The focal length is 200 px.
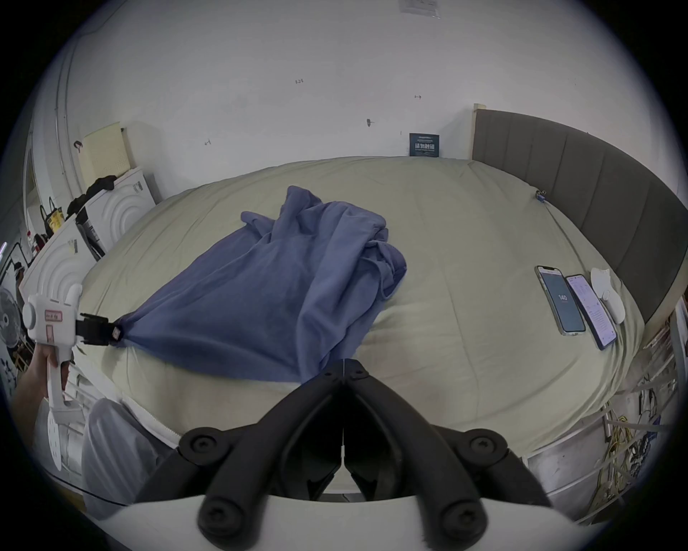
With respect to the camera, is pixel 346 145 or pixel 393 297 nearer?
pixel 393 297

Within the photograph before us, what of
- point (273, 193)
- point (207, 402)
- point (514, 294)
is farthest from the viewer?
point (273, 193)

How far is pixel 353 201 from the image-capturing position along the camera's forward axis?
0.48m

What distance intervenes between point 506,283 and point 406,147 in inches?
40.32

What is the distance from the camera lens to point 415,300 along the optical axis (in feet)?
0.85

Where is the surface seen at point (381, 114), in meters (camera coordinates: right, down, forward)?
(0.197, -0.856, 0.850)

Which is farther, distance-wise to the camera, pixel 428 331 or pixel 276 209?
pixel 276 209

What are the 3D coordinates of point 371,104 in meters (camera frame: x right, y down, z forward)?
(0.142, -0.897, 0.815)

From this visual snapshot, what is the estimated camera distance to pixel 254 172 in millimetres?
943

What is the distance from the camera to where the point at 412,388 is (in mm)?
181

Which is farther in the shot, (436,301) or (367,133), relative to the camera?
(367,133)

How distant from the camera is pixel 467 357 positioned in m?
0.19

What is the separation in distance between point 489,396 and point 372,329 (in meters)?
0.16

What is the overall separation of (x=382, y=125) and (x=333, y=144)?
291 millimetres

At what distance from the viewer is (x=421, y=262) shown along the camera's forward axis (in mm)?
309

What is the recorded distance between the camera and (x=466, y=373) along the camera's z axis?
0.590ft

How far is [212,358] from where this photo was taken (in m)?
0.20

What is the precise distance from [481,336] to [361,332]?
0.15 m

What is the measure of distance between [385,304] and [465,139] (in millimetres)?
1223

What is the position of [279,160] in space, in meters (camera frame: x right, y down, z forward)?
(-0.378, -0.675, 1.030)

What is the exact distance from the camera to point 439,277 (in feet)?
0.93

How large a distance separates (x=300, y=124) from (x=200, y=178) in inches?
30.94

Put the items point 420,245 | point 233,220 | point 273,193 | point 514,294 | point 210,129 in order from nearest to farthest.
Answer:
point 514,294 < point 420,245 < point 233,220 < point 273,193 < point 210,129
